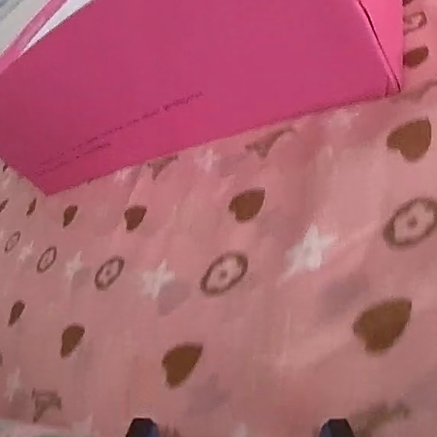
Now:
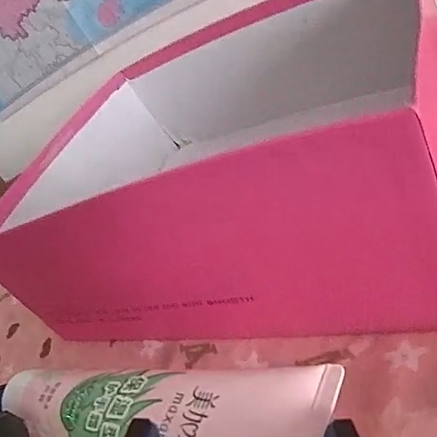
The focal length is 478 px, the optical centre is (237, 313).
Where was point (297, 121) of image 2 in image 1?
out of view
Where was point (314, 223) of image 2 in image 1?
[236, 3]
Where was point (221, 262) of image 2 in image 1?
[168, 60]
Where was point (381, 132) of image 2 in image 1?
out of view
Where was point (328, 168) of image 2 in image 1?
out of view
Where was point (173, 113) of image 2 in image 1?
out of view
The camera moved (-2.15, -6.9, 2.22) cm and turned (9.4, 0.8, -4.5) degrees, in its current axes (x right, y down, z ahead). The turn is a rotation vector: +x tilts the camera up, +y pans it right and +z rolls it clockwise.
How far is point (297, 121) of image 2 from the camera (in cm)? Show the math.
Match in image 1: out of view, so can't triangulate
Depth ≈ 38.2 cm
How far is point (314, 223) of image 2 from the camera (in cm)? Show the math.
Match in image 1: (236, 3)
Lens distortion: too large to triangulate
Depth ≈ 17.0 cm
